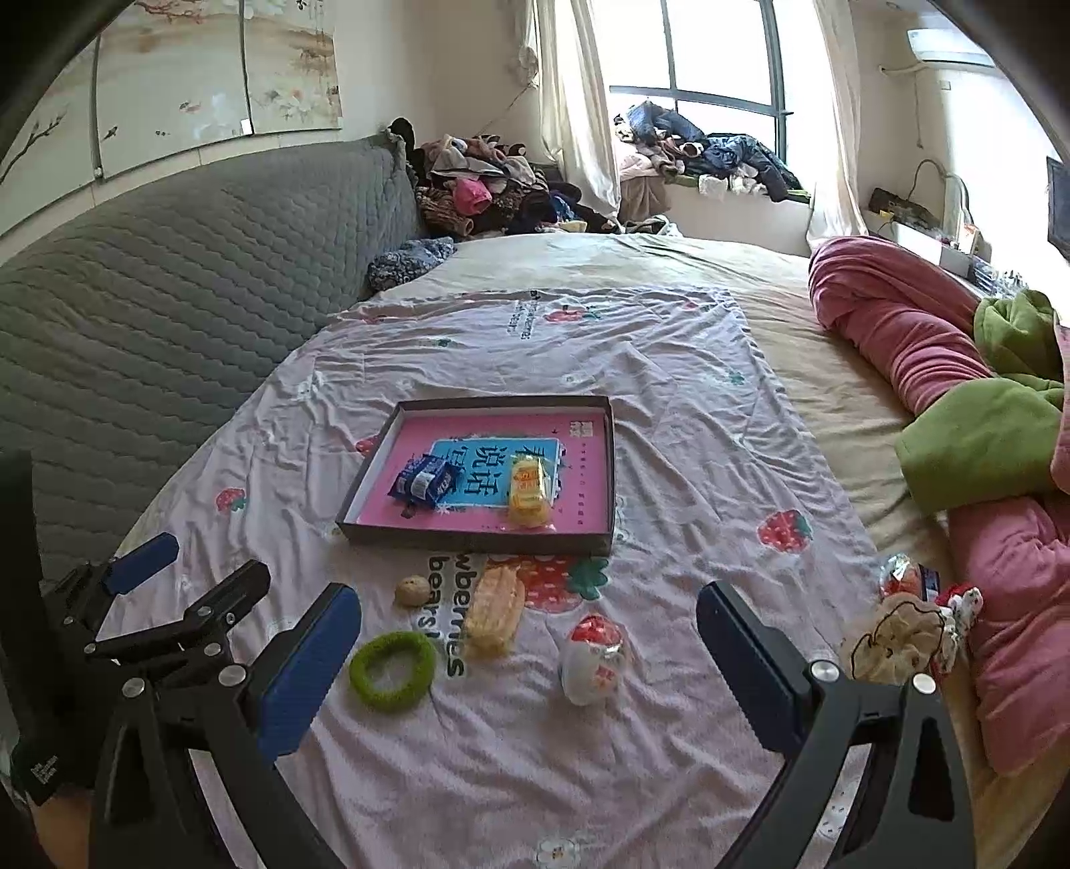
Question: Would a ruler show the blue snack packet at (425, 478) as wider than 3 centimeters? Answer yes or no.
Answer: Yes.

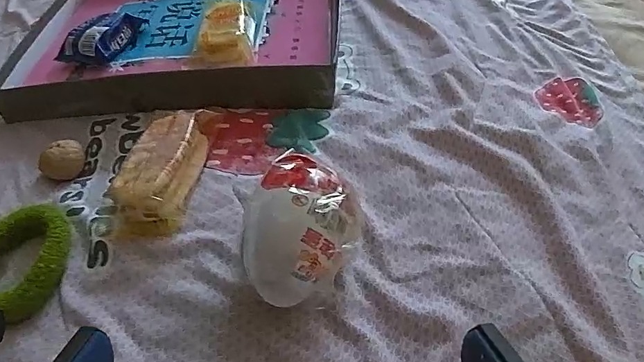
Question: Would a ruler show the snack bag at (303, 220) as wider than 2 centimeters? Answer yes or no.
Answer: Yes.

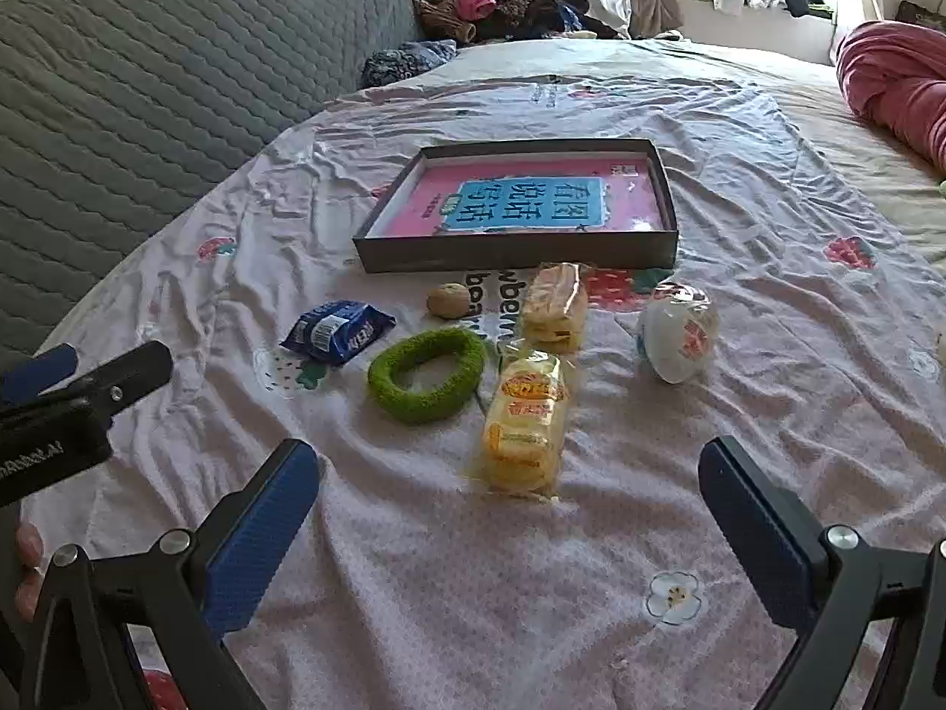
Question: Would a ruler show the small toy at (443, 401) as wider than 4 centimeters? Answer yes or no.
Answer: Yes.

